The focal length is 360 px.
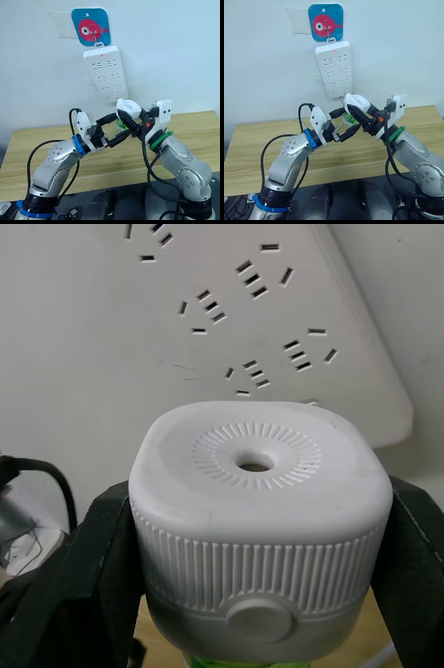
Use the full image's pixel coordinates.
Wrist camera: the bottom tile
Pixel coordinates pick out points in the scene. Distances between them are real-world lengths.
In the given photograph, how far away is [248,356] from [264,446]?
10.1 centimetres

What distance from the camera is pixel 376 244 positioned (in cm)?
15.1

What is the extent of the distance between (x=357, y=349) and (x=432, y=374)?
4.8cm

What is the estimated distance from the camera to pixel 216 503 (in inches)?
2.66

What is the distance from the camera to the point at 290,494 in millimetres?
70

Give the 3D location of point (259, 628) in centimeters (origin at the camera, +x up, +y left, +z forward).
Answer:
(-3.6, -0.7, 7.1)

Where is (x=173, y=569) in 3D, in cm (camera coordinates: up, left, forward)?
(-2.4, 0.9, 6.9)

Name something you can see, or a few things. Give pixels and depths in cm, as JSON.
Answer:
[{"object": "mosquito repellent heater", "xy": [257, 530], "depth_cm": 6.3}]

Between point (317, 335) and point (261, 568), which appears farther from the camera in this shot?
point (317, 335)

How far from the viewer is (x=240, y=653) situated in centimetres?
7.5

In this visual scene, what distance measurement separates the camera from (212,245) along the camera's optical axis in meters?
0.153

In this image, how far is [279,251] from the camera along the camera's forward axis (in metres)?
0.145

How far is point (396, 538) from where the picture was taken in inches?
2.93

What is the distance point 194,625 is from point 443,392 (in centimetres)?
17.3

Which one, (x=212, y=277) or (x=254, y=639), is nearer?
(x=254, y=639)

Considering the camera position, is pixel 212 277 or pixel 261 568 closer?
pixel 261 568

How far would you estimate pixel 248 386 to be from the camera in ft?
0.643
